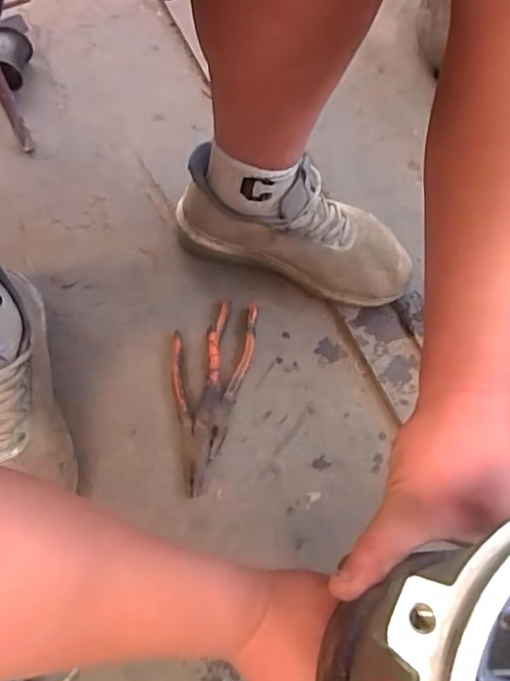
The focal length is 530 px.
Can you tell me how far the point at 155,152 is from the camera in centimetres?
77.3

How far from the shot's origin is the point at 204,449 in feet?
1.887

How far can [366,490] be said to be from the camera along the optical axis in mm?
587

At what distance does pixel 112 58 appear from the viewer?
873 millimetres

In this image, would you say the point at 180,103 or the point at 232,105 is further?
the point at 180,103

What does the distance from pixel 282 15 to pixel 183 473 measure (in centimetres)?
43.5

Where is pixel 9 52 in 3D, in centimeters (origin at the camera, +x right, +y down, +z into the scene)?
(-36.8, -43.1, 79.2)

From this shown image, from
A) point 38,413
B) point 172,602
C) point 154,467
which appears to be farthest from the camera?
point 154,467

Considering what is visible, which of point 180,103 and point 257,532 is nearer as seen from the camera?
point 257,532

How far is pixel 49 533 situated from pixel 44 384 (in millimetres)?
324

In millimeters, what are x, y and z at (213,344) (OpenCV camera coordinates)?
(-48, 4, 608)

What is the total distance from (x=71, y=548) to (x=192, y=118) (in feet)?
2.361

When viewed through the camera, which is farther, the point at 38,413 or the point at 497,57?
the point at 38,413

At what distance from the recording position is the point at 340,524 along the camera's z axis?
568 mm

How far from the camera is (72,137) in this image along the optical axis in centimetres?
79.6

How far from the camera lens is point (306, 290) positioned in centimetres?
68.6

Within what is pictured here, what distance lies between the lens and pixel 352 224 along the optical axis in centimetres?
64.6

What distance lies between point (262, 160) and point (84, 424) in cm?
34.0

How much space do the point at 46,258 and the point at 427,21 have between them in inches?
26.24

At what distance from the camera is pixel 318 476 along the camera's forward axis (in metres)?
0.590

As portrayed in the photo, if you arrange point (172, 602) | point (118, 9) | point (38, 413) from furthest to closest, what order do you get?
point (118, 9) → point (38, 413) → point (172, 602)

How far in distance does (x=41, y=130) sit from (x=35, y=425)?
49.7 cm

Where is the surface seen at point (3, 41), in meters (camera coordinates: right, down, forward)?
(-0.375, -0.445, 0.790)
